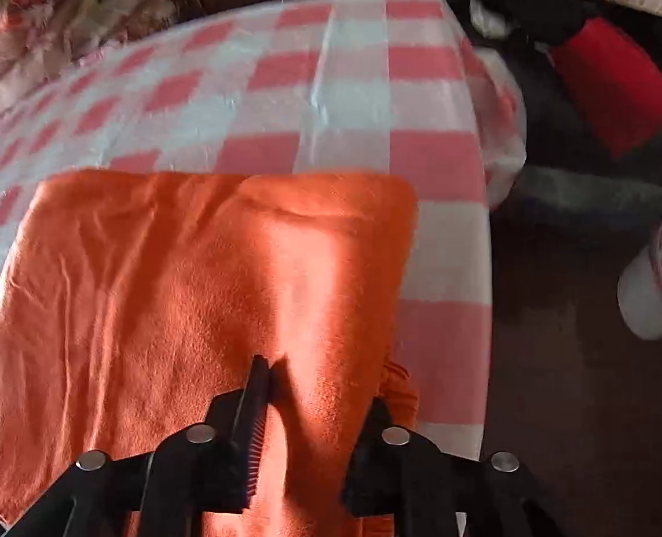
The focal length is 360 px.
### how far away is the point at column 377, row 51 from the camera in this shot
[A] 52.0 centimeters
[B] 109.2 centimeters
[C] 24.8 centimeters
C

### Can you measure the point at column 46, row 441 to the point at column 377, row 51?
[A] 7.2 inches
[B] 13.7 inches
B

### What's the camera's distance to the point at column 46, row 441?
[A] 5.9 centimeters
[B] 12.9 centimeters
B

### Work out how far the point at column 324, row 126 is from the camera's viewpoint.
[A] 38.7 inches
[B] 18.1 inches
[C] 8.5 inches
C

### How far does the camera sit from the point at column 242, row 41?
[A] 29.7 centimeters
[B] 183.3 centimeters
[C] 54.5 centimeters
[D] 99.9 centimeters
A

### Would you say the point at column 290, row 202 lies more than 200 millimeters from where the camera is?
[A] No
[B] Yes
A

